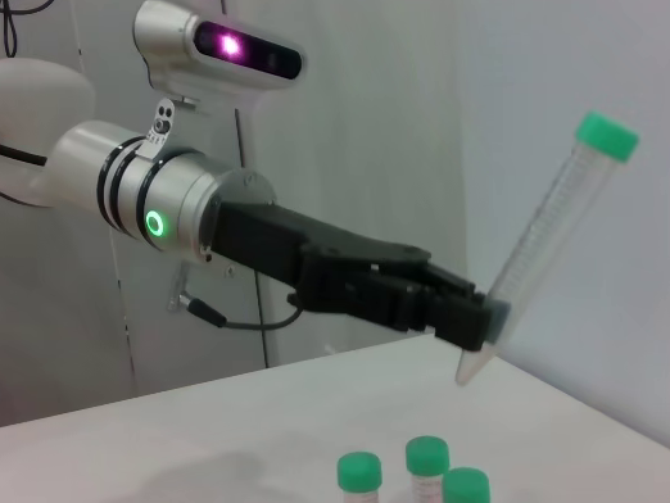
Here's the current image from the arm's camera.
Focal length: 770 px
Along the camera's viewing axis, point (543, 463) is 25 inches out.
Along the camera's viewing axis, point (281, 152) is 74 inches out.
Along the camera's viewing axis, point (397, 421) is 28 inches out.
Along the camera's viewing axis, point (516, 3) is 28 inches out.
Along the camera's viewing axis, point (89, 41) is 80 inches out.
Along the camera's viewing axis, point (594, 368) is 28 inches out.
